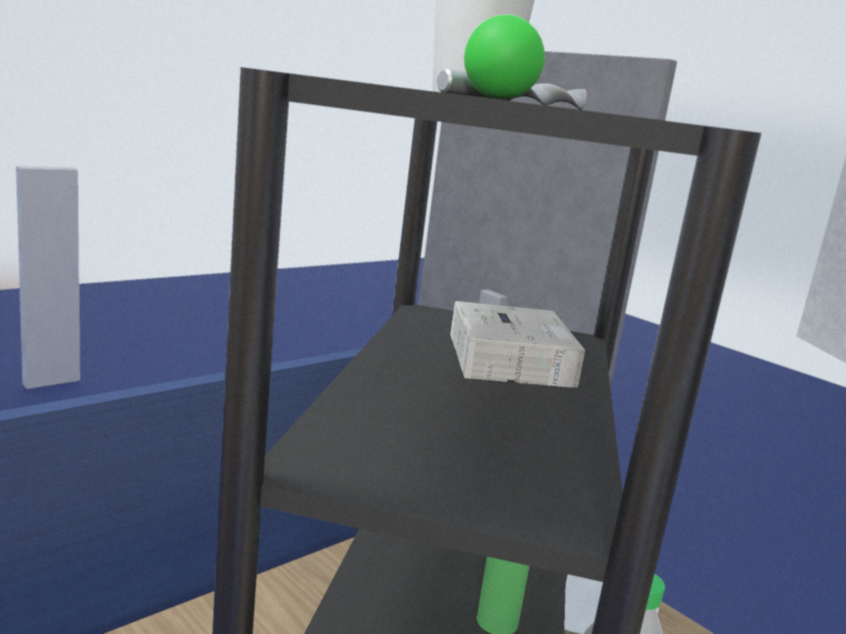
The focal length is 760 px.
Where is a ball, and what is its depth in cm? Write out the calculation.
Position in the image: (504, 57)
Edge pixels: (474, 87), (534, 27)
Size in pixels = sqrt((534 - 474)**2 + (87 - 27)**2) = 85 px
Physical size ~ 3.9 cm
Distance = focal length * physical size / size in pixels = 760 * 3.9 / 85 = 34.9 cm
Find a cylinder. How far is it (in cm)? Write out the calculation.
Position in the image: (501, 596)
Edge pixels: (481, 593), (522, 601)
Size in pixels = sqrt((522 - 481)**2 + (601 - 593)**2) = 42 px
Physical size ~ 2.7 cm
Distance = focal length * physical size / size in pixels = 760 * 2.7 / 42 = 48.9 cm
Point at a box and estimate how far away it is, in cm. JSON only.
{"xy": [515, 345], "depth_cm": 46.3}
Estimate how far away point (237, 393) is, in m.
0.298
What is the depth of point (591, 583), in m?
0.828
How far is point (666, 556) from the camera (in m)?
2.540
